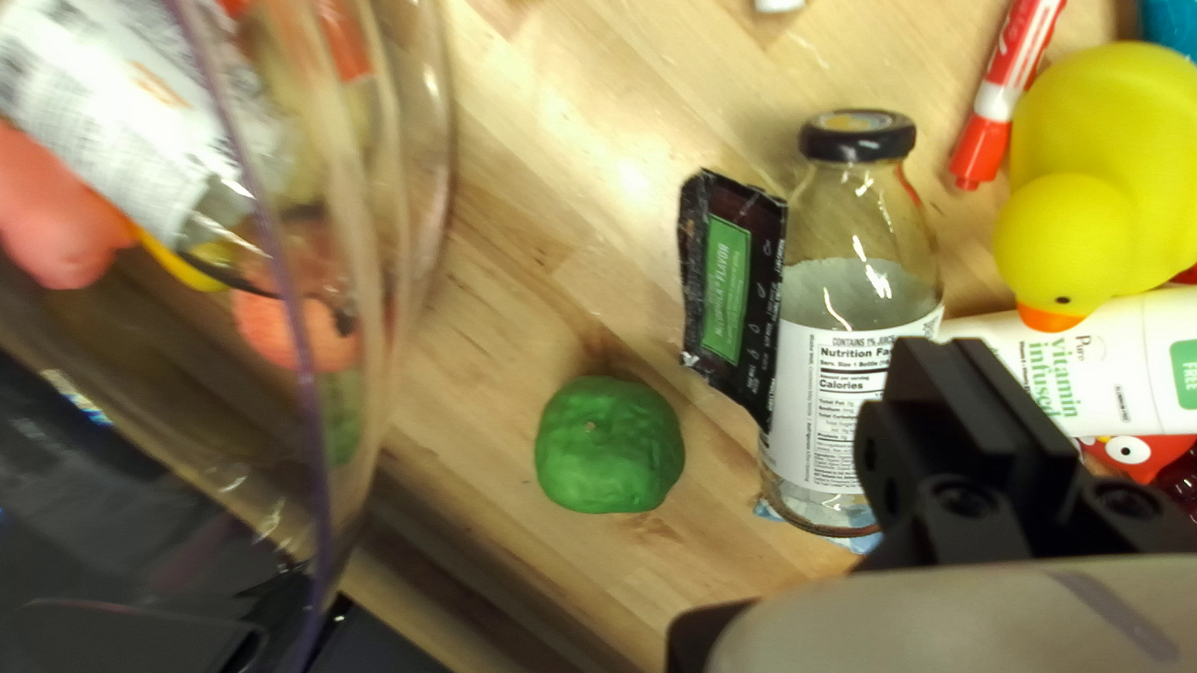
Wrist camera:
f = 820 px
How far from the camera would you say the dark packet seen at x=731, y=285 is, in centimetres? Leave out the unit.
33.7
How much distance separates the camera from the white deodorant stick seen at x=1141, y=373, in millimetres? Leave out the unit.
304
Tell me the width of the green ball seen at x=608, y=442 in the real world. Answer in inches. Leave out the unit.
2.8
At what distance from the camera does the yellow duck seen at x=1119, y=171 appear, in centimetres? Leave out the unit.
27.6
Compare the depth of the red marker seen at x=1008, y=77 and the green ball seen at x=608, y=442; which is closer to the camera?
red marker
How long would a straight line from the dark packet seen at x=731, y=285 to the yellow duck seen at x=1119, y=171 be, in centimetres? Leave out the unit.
13.9
